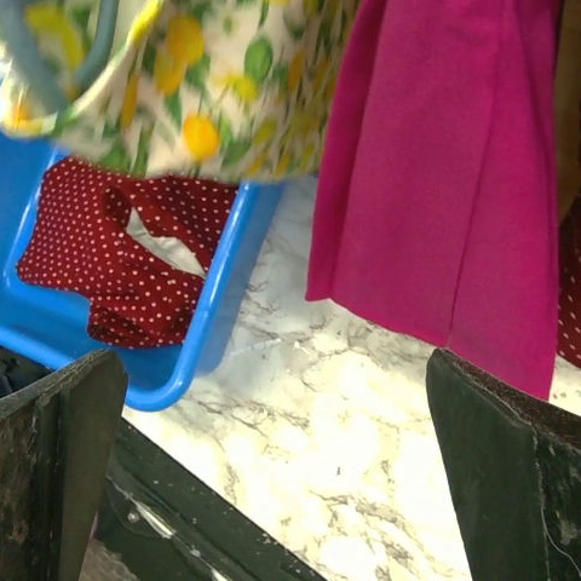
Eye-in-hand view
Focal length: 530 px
- If the lemon-print cloth skirt were dragged vertically to the bottom of the photo, would the bottom-left quarter contain it?
= yes
- If this photo were flipped top-to-bottom, on which side of centre would the magenta garment near <436, 230> be: right or left?
= right
